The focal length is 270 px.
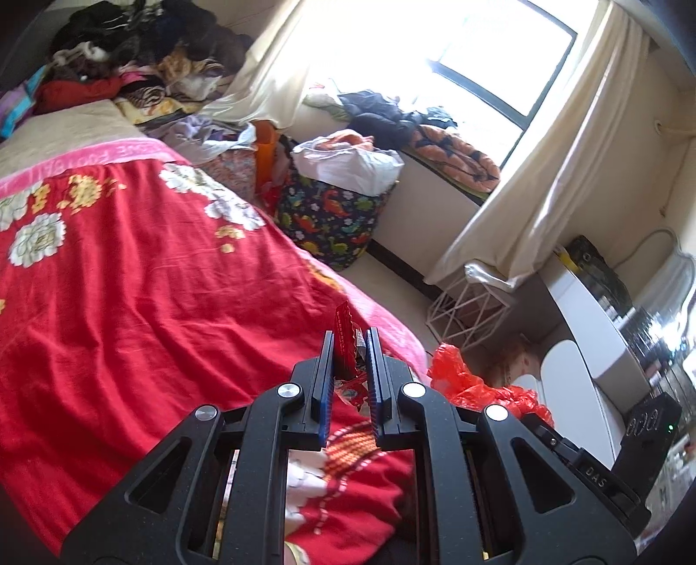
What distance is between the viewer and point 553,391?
59.7cm

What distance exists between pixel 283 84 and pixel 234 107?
0.345m

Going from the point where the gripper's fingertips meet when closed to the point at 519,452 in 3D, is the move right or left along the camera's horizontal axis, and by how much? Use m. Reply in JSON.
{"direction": "right", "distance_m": 0.048}

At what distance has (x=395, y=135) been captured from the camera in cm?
128.3

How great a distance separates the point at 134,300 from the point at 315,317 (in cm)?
22.1

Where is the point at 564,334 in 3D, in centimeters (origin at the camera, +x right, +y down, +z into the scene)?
(121.4, 32.6, 110.9)

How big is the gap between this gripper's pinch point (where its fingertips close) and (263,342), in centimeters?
18.3

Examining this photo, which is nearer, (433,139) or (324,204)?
(324,204)

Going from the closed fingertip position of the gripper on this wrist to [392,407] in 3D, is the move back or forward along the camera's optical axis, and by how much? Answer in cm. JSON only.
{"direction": "back", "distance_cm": 5.6}

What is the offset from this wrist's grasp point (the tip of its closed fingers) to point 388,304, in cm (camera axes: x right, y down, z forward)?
(21.2, 11.0, 125.2)

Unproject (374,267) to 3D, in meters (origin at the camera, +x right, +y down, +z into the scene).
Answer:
(0.160, -0.052, 1.576)

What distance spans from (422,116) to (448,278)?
97.9 centimetres

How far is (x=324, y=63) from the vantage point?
55.56 inches

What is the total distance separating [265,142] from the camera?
4.424ft

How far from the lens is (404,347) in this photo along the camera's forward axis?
40.6cm

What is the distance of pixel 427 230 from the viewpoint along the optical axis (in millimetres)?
1468

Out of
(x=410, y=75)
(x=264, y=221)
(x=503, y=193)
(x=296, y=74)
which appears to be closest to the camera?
(x=264, y=221)

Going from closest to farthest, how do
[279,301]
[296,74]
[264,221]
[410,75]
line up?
1. [279,301]
2. [264,221]
3. [296,74]
4. [410,75]

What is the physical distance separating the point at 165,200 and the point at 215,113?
1.228m

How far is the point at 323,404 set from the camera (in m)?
0.075

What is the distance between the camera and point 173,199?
1.185 ft

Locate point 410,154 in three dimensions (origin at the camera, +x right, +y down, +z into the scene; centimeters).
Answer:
(35.1, -67.8, 135.0)

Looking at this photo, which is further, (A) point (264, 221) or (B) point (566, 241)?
(B) point (566, 241)

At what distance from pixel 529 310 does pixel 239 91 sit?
2.143 metres

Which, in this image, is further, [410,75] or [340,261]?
[410,75]

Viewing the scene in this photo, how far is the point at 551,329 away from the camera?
1246 mm
